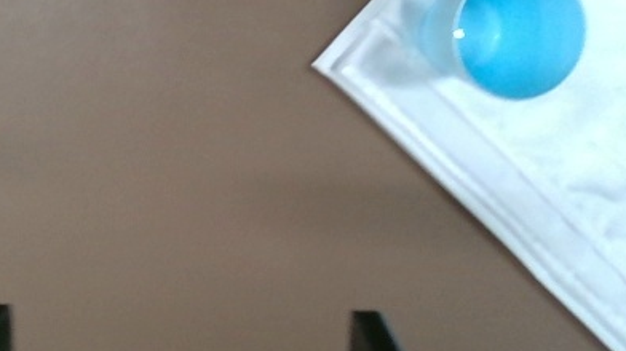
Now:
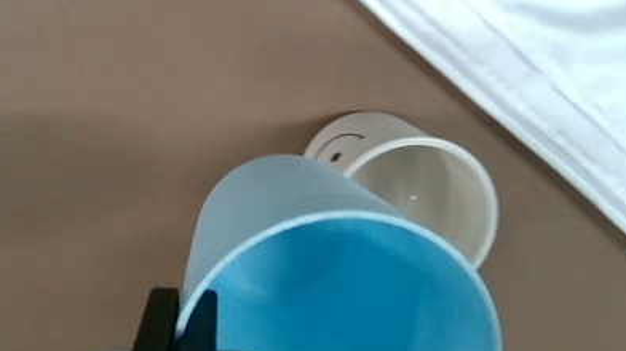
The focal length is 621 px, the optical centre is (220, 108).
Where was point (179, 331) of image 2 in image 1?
on the gripper
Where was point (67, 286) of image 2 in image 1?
out of view
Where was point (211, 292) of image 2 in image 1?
on the gripper
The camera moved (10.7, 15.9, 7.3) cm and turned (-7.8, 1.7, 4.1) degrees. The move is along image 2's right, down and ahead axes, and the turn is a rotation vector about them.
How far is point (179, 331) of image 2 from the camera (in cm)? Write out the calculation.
Same point in image 1: it moves with the camera, so can't triangulate
Depth ≈ 13.8 cm
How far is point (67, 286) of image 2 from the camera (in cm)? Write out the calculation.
Same point in image 1: out of view, so can't triangulate
Depth ≈ 38.7 cm
